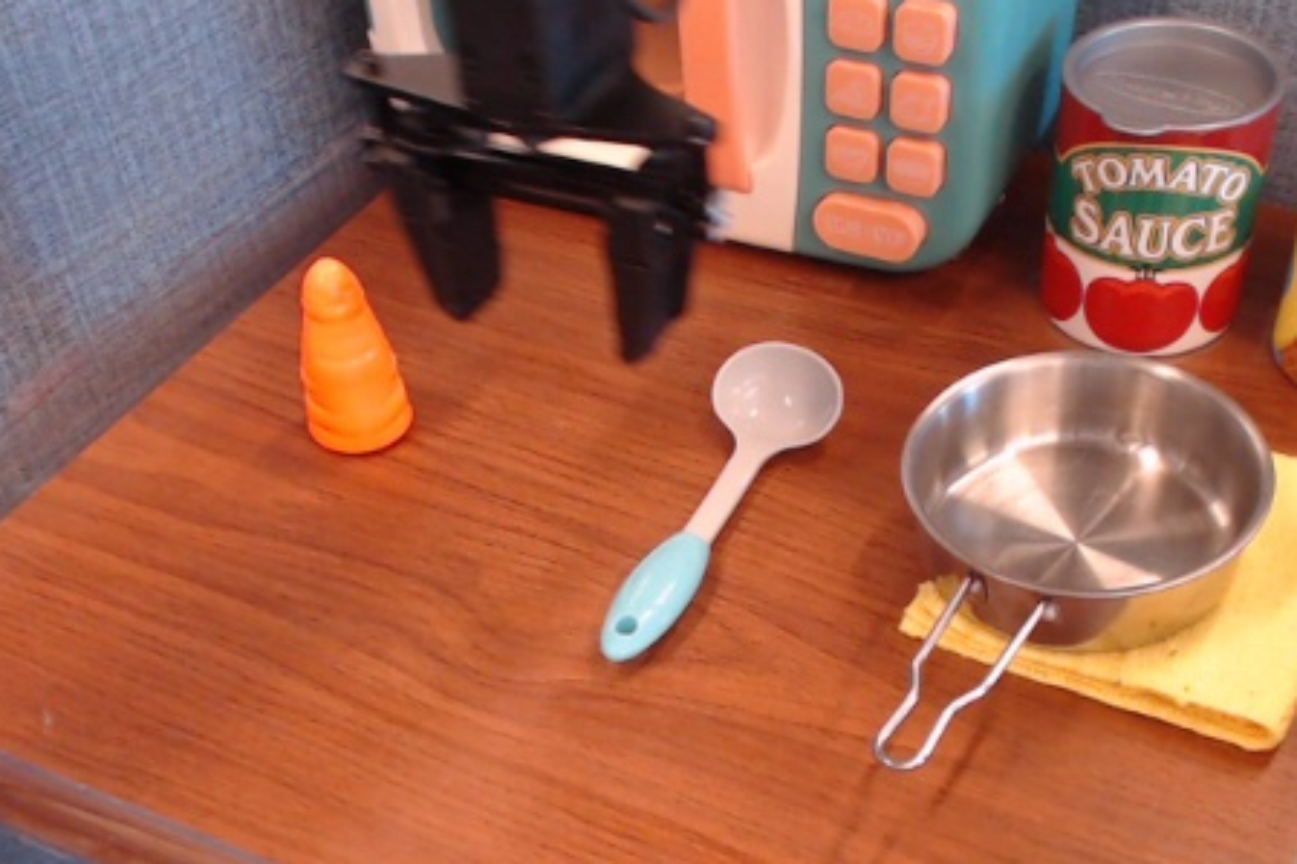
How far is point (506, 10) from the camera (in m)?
0.41
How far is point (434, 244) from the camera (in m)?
0.47
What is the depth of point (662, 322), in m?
0.46
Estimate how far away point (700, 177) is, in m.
0.43
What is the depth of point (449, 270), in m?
0.47
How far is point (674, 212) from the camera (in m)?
0.44
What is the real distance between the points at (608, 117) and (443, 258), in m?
0.07
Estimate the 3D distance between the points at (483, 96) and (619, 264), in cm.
5.2
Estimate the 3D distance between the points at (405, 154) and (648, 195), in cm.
6.9
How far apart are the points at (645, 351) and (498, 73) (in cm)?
7.8
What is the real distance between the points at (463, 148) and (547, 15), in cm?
5.9
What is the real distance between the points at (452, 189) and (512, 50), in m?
0.06
